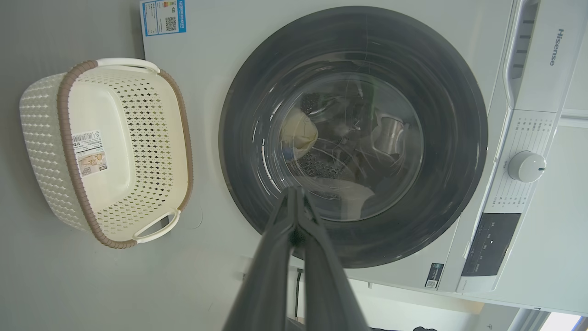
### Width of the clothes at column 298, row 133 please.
9.1 centimetres

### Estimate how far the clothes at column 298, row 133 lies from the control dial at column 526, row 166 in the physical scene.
41.2 centimetres

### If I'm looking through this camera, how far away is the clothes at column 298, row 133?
51.5 centimetres

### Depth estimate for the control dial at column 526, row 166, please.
35.5 centimetres

